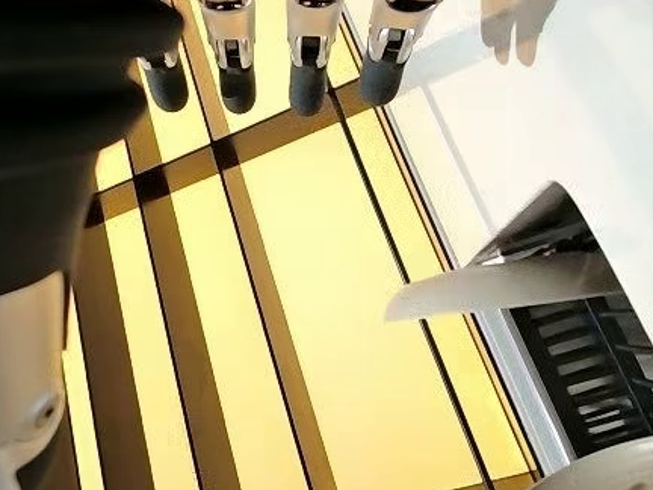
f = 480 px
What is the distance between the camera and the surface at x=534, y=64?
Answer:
about 13.8cm
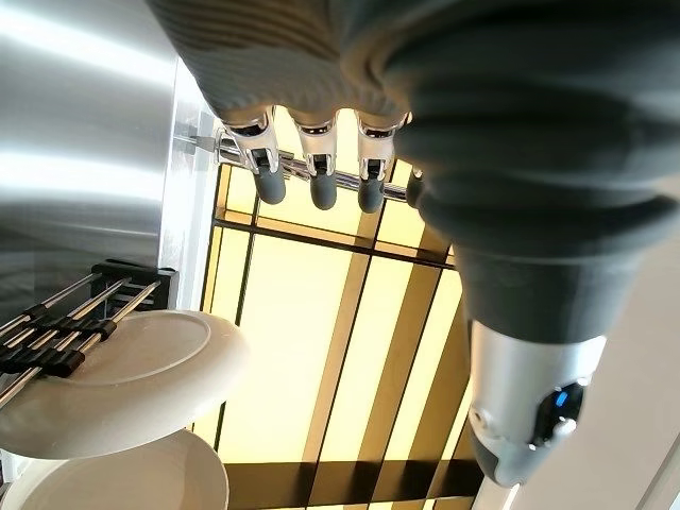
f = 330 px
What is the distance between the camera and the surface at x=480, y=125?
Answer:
about 5.2cm
